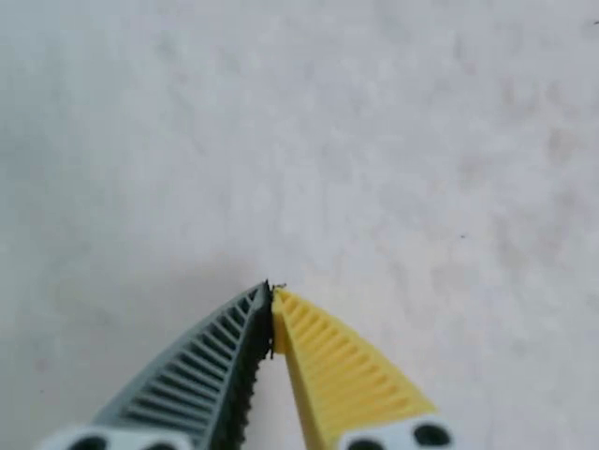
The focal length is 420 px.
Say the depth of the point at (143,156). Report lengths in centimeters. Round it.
16 centimeters
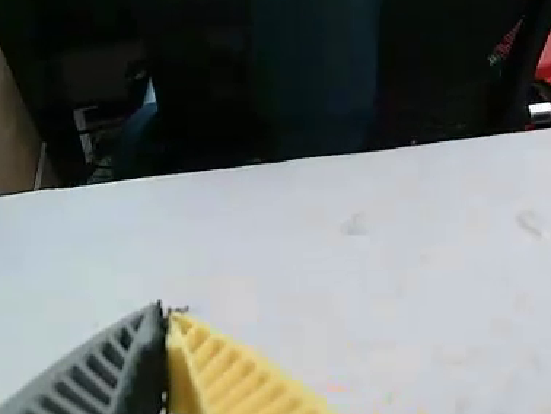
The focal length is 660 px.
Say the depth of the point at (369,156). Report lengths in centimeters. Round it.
53 centimeters
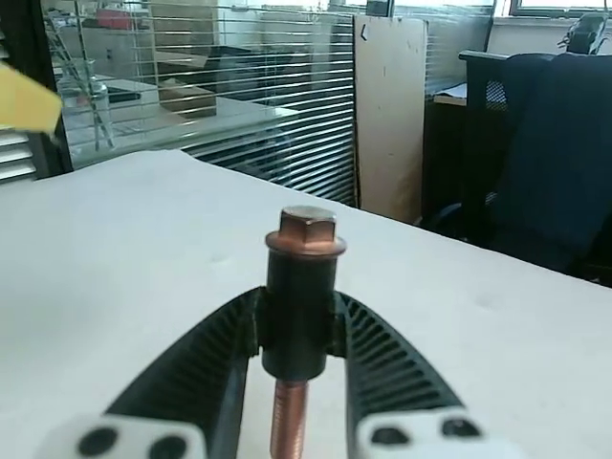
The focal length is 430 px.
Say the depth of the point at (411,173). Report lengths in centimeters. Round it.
169 centimeters
